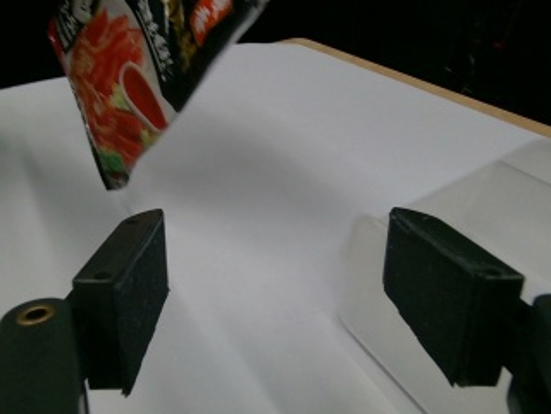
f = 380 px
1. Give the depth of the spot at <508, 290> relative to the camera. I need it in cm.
6.5 centimetres.
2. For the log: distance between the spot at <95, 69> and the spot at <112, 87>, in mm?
23 millimetres.
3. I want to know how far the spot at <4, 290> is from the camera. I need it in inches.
8.8 inches.
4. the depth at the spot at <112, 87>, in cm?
23.8 centimetres.
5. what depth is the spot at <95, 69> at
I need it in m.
0.245 metres.
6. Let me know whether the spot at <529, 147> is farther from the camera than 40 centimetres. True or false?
False.
